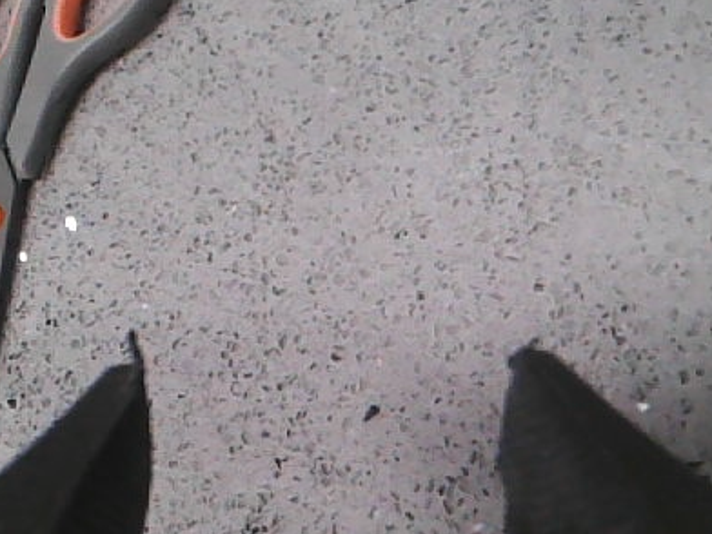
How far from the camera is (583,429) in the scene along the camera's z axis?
9.4 centimetres

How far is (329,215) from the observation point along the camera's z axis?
0.249 meters

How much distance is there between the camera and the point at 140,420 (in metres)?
0.105

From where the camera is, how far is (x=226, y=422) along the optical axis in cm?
23.8

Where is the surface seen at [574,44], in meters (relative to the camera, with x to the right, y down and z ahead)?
(0.061, -0.062, 0.247)

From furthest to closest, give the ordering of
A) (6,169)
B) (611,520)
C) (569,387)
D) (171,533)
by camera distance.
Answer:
(6,169) > (171,533) > (569,387) > (611,520)

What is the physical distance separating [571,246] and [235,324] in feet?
0.303

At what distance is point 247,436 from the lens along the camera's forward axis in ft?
0.771

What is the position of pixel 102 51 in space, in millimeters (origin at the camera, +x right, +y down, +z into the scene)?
(-82, -70, 282)

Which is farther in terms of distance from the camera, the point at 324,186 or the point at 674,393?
the point at 324,186

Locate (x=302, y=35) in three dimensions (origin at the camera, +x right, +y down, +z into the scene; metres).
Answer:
(-0.017, -0.072, 0.273)

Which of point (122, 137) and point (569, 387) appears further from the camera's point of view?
point (122, 137)

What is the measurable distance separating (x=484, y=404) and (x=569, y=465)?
13.0cm

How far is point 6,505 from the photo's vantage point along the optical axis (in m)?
0.082

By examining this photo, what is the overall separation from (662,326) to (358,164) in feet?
0.298

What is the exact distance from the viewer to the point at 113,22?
27.9 centimetres

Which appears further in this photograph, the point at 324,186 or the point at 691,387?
the point at 324,186

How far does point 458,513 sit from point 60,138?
6.68 inches

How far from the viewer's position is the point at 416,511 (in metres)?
0.218

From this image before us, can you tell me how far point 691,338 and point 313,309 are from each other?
3.70 inches

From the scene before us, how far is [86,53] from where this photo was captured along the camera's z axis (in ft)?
0.918

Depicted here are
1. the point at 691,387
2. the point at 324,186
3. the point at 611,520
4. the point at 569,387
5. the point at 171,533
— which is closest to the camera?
the point at 611,520

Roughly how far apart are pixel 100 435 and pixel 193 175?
0.590ft
